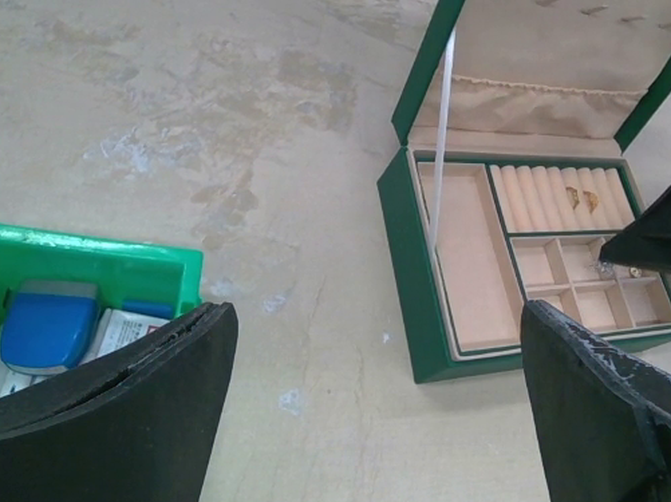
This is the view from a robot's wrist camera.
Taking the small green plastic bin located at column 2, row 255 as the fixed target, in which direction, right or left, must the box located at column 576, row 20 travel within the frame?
left
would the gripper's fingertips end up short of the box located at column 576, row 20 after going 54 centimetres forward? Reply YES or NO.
NO
